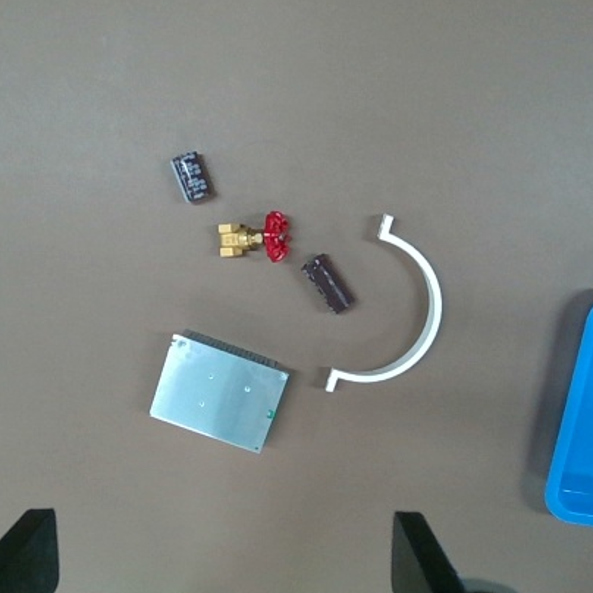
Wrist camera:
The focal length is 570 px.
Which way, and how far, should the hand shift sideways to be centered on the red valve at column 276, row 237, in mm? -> About 26 mm to the right, I think.
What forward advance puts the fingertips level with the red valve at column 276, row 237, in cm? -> Roughly 42.3 cm ahead of the tips.
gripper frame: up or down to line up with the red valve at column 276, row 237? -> Move the gripper up.
